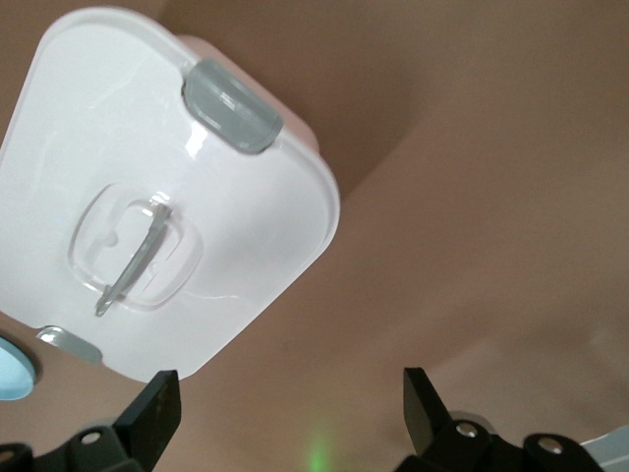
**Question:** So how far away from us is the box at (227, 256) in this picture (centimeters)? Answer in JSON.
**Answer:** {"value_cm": 32.0}

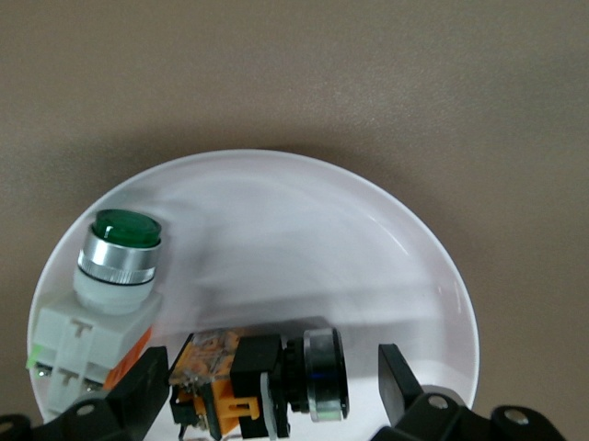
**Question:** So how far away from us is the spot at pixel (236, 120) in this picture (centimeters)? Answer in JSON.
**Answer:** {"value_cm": 14.4}

